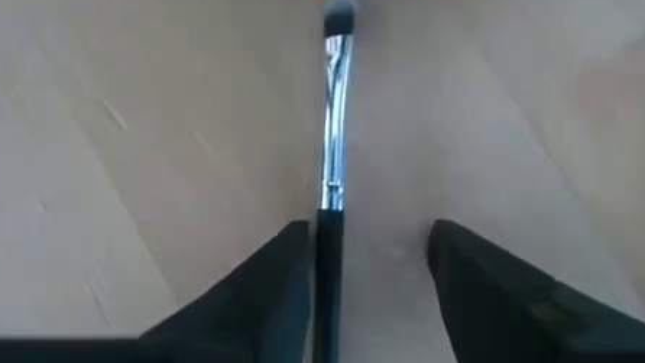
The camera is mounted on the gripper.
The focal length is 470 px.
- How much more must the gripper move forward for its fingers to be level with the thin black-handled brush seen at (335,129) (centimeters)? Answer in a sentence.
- Depth-wise, along the approach, the thin black-handled brush seen at (335,129) lies in front of the fingers by 0.7 cm.
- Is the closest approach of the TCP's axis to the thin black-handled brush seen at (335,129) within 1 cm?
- No.
